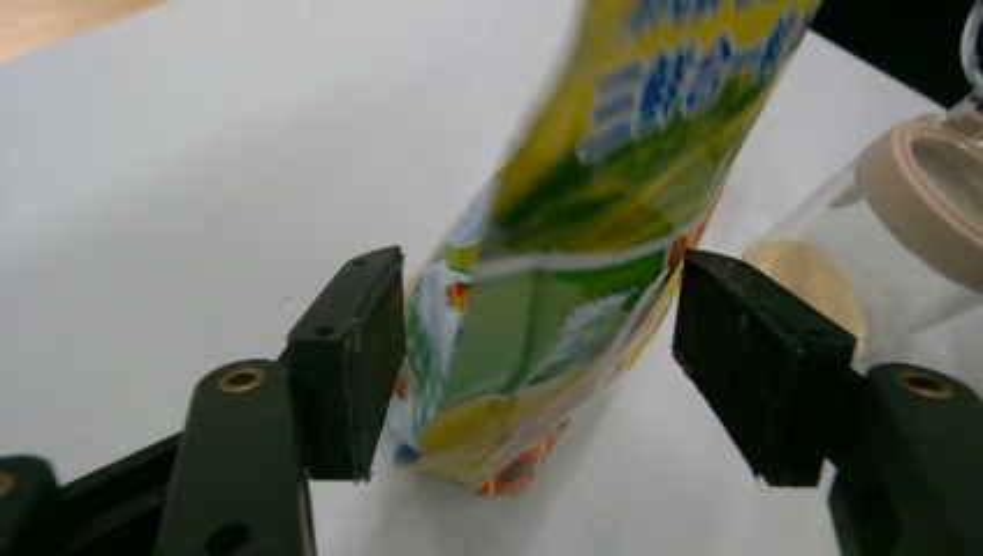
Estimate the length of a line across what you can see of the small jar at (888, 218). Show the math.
Actual size ≈ 7.3 cm
Endpoints: (846, 168), (965, 310)
Size in the image = √((965 - 846)² + (310 - 168)²) = 185 px
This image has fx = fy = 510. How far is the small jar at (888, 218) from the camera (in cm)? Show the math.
Depth = focal length × actual size / size in the image = 510 × 7.3 / 185 = 20.1 cm
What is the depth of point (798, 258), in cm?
23.9
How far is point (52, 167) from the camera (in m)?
0.191
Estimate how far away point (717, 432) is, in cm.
21.6
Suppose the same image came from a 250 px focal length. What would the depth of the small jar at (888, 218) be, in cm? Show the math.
Depth = focal length × actual size / size in the image = 250 × 7.3 / 185 = 9.9 cm
